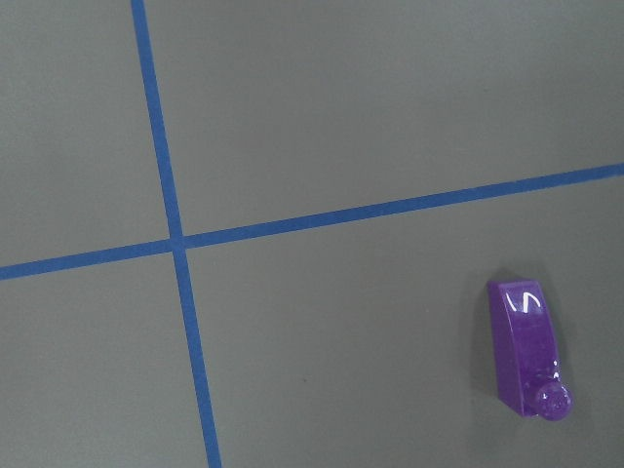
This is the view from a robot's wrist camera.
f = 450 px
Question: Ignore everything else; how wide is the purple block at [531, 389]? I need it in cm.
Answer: 4.4 centimeters.

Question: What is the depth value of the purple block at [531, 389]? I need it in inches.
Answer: 12.4 inches.

